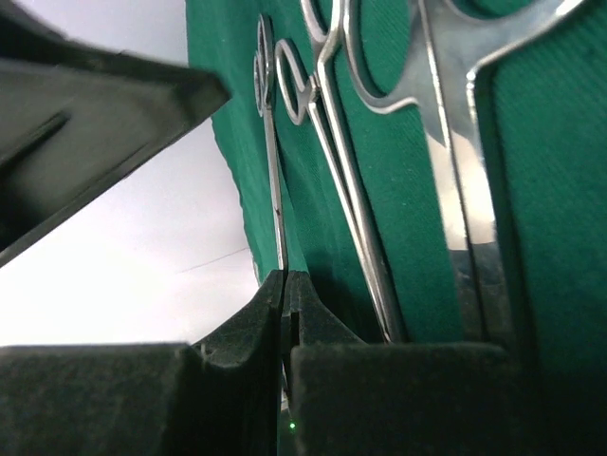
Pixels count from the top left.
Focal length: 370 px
Depth of the point at (x=104, y=250) from the viewer? approx. 0.54 metres
So which is further, the point at (x=126, y=224) or the point at (x=192, y=111)? the point at (x=126, y=224)
Need the closer of the point at (x=68, y=233) and the point at (x=159, y=356) to the camera. the point at (x=159, y=356)
